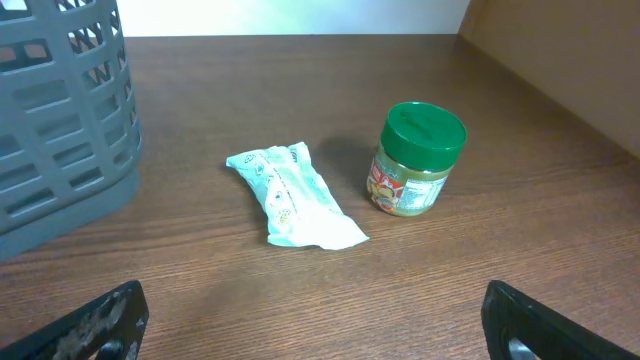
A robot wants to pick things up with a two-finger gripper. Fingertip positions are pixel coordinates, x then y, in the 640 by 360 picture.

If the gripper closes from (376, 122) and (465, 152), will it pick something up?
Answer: Yes

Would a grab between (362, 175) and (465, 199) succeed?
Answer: No

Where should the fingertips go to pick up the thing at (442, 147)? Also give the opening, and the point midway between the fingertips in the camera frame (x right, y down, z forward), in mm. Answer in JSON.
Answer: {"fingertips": [[368, 135], [465, 170]], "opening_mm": 87, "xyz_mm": [85, -23, 281]}

